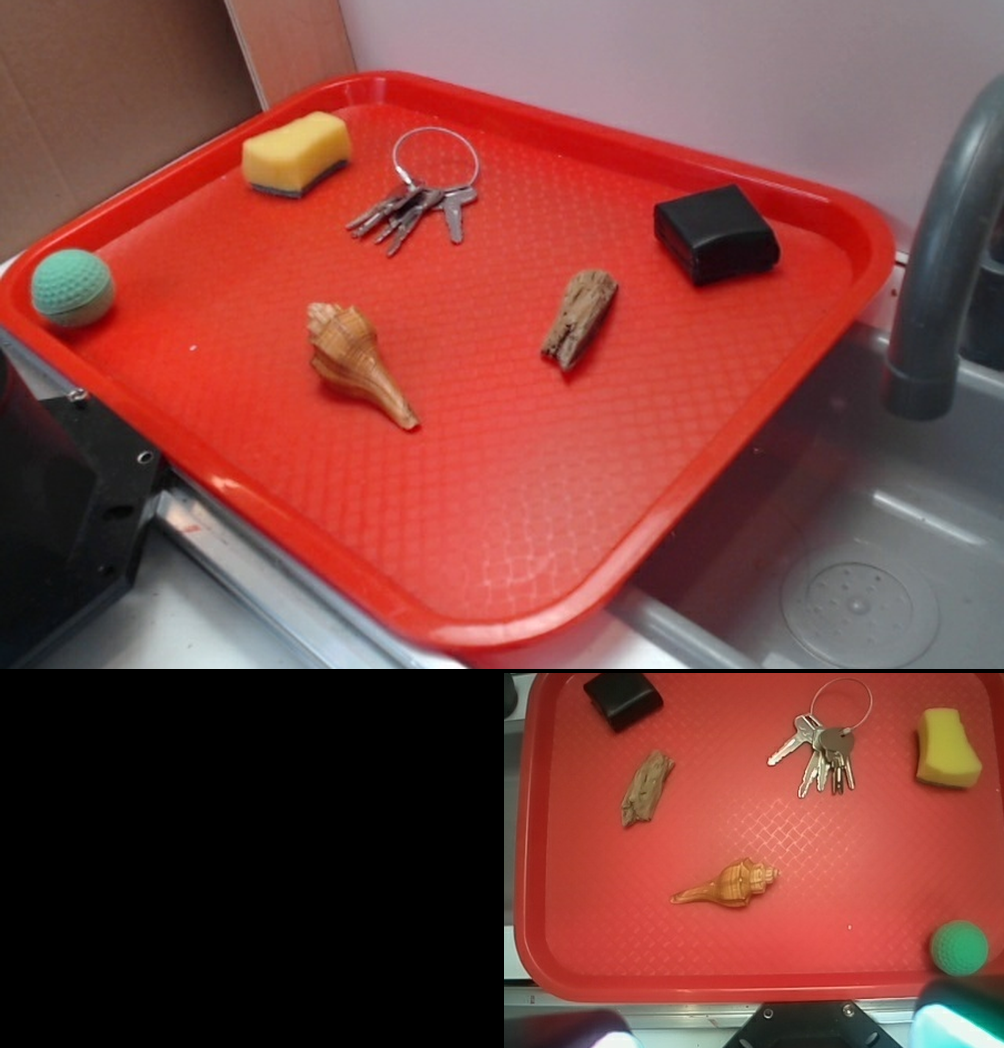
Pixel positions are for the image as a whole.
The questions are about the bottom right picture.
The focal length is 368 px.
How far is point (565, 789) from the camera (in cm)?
28.5
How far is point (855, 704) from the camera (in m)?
0.293
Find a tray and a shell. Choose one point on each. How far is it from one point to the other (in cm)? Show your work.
Tray: at (535, 910), depth ≈ 27.2 cm
Shell: at (728, 884), depth ≈ 25.6 cm
Difference across the image ≈ 15.3 cm
Depth difference = 27.2 − 25.6 = 1.6 cm
Total distance = √(difference across the image² + depth difference²) = √(15.3² + 1.6²) = 15.4 cm
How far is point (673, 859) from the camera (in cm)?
28.2
